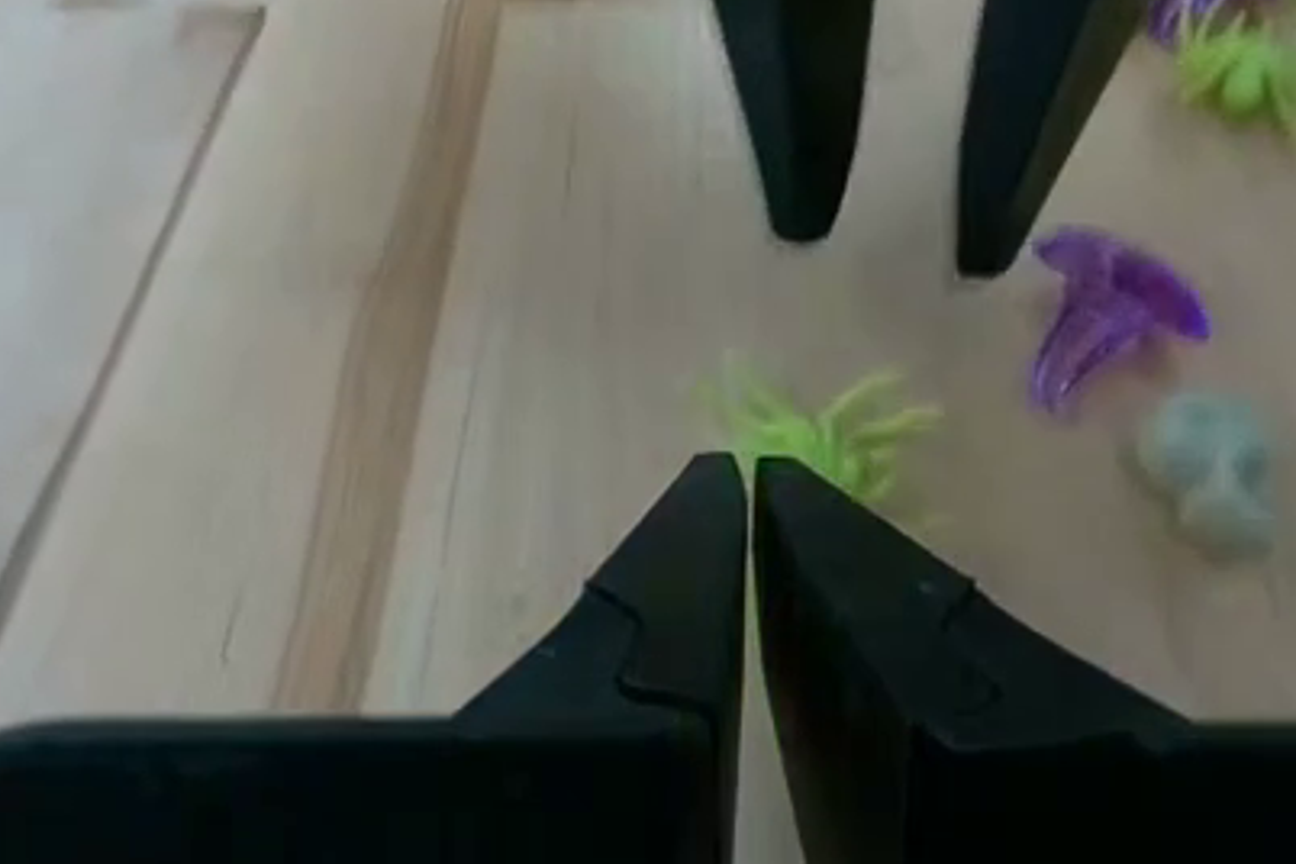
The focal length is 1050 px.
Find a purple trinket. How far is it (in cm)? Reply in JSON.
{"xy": [1110, 314], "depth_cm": 14.0}
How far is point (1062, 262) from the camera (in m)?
0.14
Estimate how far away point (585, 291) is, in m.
0.15
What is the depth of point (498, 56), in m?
0.18
